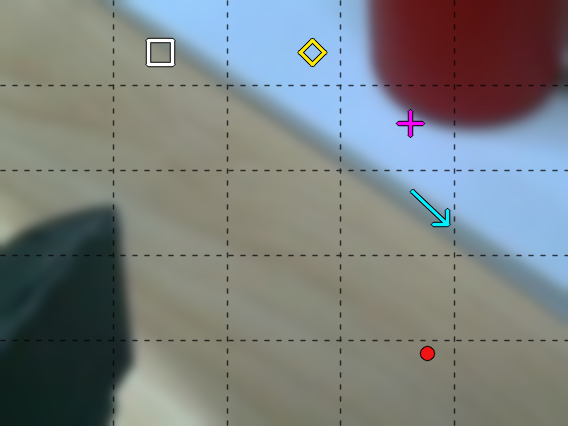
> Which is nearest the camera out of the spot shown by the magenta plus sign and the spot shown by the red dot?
The spot shown by the red dot
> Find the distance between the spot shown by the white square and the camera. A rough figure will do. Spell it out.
Thirty-three centimetres
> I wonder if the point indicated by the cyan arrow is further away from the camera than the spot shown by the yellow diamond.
No
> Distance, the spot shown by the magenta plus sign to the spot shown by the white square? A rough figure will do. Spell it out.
Twelve centimetres
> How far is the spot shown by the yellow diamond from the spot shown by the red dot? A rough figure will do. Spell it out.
Fourteen centimetres
